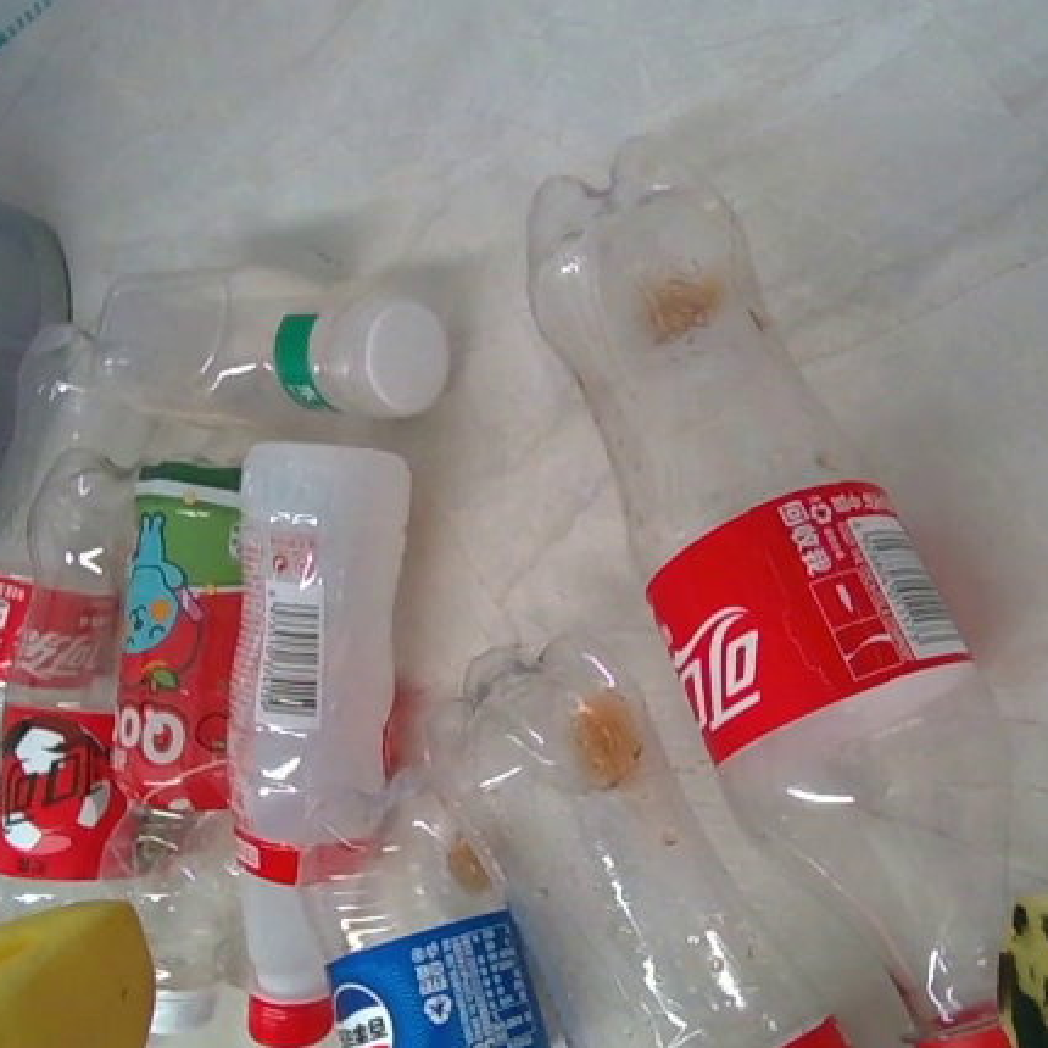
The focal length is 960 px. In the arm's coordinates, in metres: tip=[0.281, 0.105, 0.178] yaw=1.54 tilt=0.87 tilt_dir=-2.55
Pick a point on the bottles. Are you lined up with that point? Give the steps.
Bottles: pixel (800, 634)
Going straight down, the gripper lands at: (913, 866)
Error right in the image ≈ -0.013 m
Error up in the image ≈ 0.046 m
Image right, in the arm's axes = (cos(yaw), sin(yaw)) = (cos(1.54), sin(1.54)) = (0.031, 1.000)
Image up, in the arm's axes = (-sin(yaw), cos(yaw)) = (-1.000, 0.031)
Move = error right × image right + error up × image up = -0.013 × (0.031, 1.000) + 0.046 × (-1.000, 0.031) = (-0.046, -0.012) m
Goal = tip + move = (0.281, 0.105) + (-0.046, -0.012) = (0.235, 0.093) m
Distance to move = √((-0.046)² + (-0.012)²) = 0.048 m
Lined up (within 0.02 m)? 0.048 ≥ 0.02, so no
